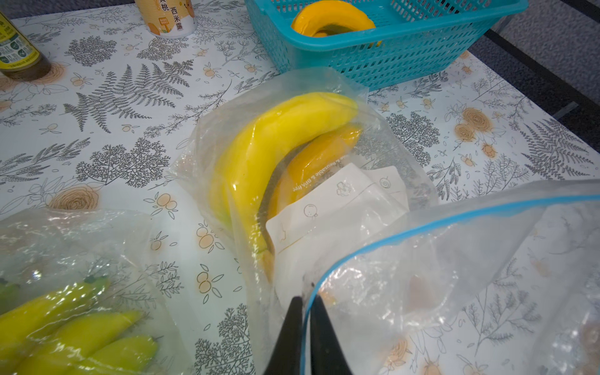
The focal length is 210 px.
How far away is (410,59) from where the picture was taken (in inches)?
10.97

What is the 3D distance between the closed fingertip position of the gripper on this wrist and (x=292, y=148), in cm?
11.0

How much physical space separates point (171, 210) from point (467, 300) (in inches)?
11.60

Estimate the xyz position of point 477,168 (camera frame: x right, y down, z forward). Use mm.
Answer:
(228, -21, 276)

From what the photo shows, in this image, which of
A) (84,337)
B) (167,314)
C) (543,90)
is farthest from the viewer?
(543,90)

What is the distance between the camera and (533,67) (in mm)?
399

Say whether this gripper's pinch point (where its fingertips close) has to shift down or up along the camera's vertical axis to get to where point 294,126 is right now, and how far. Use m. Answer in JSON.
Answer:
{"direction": "up", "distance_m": 0.094}

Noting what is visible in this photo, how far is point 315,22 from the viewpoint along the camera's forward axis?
0.278 meters

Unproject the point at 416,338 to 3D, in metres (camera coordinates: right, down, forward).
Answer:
(0.097, 0.123, 0.181)

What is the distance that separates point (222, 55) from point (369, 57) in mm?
217

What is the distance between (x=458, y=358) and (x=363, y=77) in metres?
0.286

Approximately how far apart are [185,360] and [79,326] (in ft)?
0.231

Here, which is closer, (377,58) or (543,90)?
(377,58)

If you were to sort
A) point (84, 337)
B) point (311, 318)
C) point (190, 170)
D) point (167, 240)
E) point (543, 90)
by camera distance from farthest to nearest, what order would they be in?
point (543, 90) → point (190, 170) → point (167, 240) → point (84, 337) → point (311, 318)

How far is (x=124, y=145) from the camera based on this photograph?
0.758 ft

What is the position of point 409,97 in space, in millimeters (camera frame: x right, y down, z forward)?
(163, -128, 324)

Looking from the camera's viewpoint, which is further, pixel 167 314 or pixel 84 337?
pixel 167 314

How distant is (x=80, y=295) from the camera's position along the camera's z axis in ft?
0.462

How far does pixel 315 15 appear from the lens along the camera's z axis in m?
0.277

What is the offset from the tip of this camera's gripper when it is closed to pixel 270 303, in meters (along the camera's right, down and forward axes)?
(-0.028, 0.042, 0.082)

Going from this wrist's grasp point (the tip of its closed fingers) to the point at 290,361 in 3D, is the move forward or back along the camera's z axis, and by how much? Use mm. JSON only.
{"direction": "back", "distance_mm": 34}

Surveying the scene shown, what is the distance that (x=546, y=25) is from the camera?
0.367m

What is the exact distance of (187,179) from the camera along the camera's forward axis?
0.220m

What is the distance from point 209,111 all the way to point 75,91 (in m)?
0.160

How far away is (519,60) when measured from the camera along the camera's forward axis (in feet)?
1.349

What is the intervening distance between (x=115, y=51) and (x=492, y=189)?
0.531 metres

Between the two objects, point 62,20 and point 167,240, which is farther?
point 62,20
